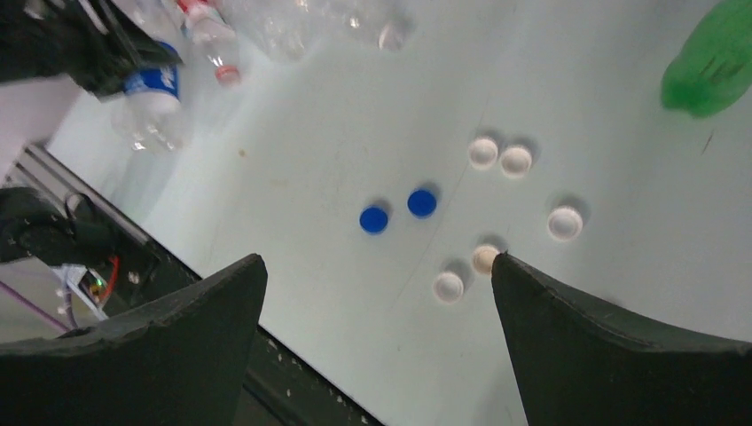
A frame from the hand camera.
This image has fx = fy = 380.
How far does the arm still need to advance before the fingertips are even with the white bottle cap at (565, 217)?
The axial distance from the jaws to the white bottle cap at (565, 217) is 14.6 cm.
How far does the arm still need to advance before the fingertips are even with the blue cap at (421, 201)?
The axial distance from the jaws to the blue cap at (421, 201) is 18.9 cm.
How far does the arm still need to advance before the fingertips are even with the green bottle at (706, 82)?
The axial distance from the jaws to the green bottle at (706, 82) is 18.9 cm.
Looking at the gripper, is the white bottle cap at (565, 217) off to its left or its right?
With respect to the fingers, the white bottle cap at (565, 217) is located on the right.
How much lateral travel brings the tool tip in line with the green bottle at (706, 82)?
To be in line with the green bottle at (706, 82), the fingertips should slide 26.0 cm right.
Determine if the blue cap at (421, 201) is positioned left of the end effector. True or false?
False.
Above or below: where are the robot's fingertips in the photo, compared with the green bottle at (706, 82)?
In the photo, the robot's fingertips are below the green bottle at (706, 82).
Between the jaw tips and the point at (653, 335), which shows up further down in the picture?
In the picture, the point at (653, 335) appears further down.
